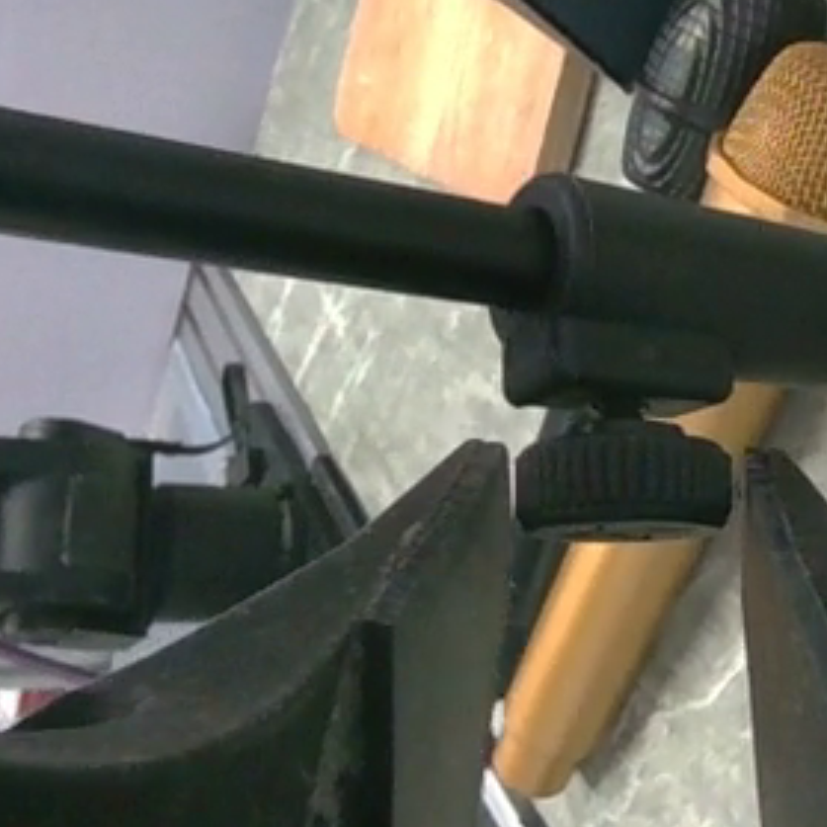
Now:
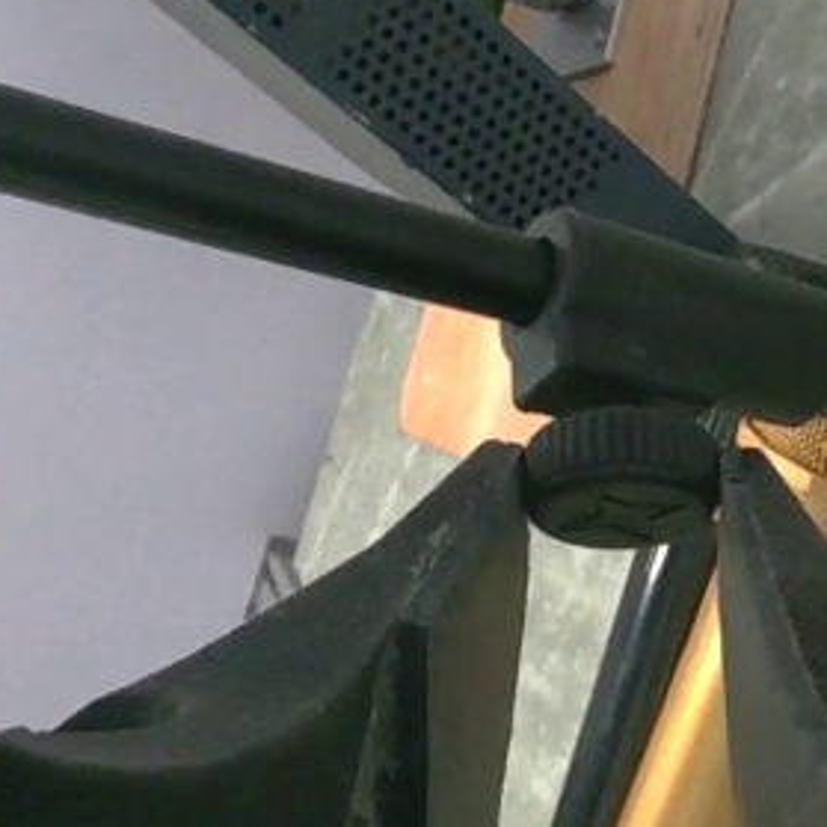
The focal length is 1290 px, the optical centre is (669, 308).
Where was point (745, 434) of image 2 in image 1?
[712, 156]
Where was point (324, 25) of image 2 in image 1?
out of view
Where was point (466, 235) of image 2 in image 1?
moved
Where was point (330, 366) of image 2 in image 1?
[255, 59]
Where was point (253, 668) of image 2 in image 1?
on the gripper
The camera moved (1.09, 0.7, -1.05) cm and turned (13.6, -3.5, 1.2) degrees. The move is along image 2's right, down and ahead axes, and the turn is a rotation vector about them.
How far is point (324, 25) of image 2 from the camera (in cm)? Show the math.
In image 1: out of view, so can't triangulate
Depth by eye: about 31.1 cm
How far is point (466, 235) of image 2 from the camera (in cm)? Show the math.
In image 1: it moved, so can't triangulate
Depth by eye: about 14.3 cm
